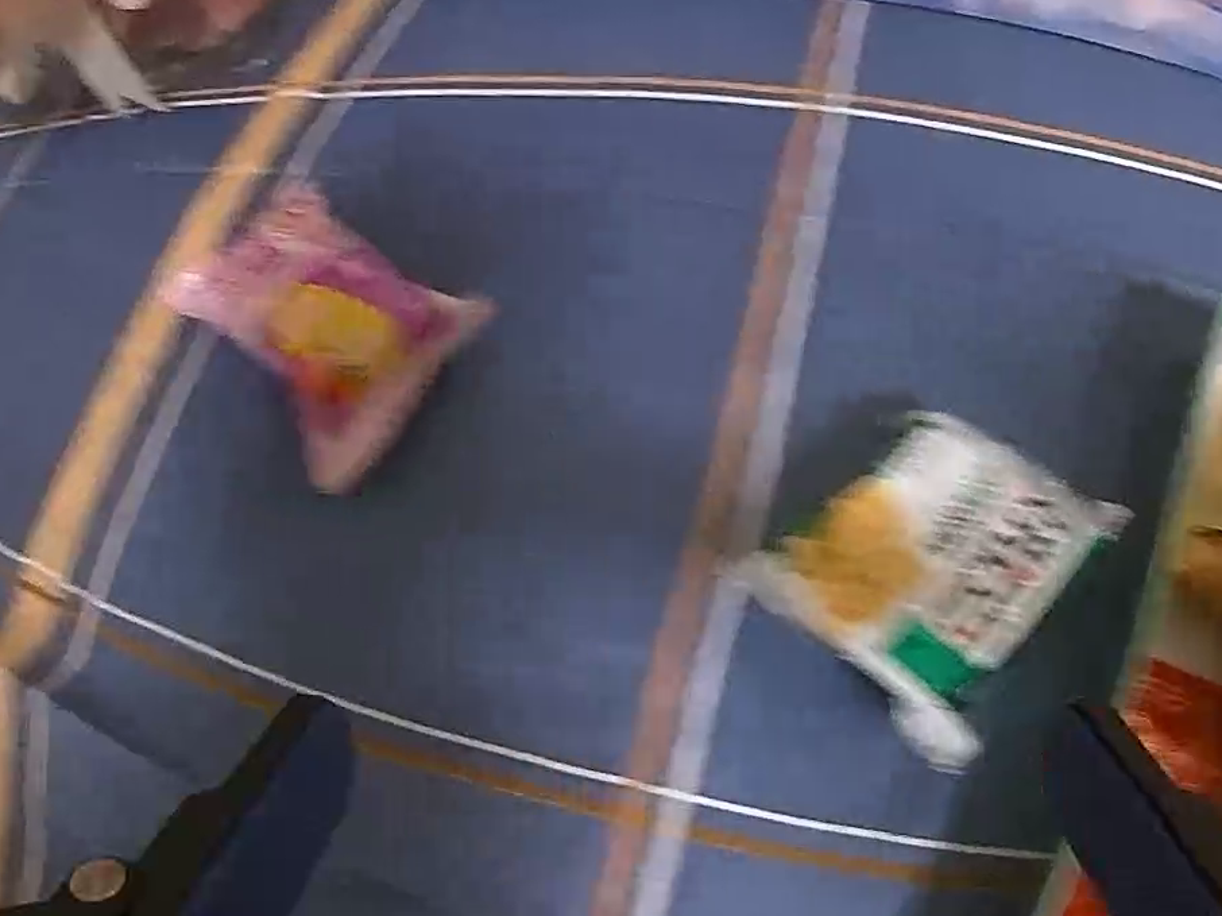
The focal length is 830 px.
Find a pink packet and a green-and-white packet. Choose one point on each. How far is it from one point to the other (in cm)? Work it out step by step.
Pink packet: at (333, 339), depth ~ 20.6 cm
Green-and-white packet: at (934, 575), depth ~ 17.3 cm
Gap in the image plane ~ 16.0 cm
Depth gap = 20.6 - 17.3 = 3.3 cm
Distance = sqrt(gap in the image plane**2 + depth gap**2) = sqrt(16.0**2 + 3.3**2) = 16.3 cm
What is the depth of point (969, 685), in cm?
16.5
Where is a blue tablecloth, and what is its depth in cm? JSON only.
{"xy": [495, 595], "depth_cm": 20.9}
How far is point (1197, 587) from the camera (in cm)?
16.7
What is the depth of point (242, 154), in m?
0.296
